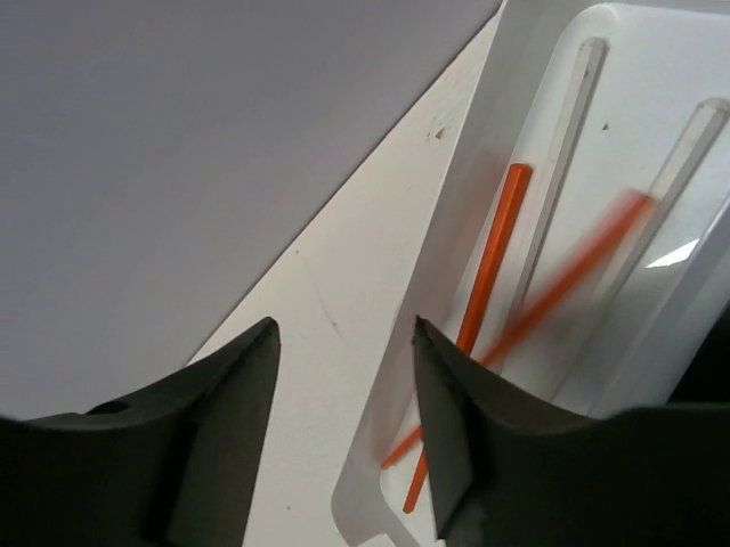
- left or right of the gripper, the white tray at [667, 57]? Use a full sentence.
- The side of the gripper that the white tray at [667, 57] is on is the right.
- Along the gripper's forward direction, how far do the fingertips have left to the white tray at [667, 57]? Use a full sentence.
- Only counting the approach direction, the white tray at [667, 57] is forward of the fingertip plane by 58mm.
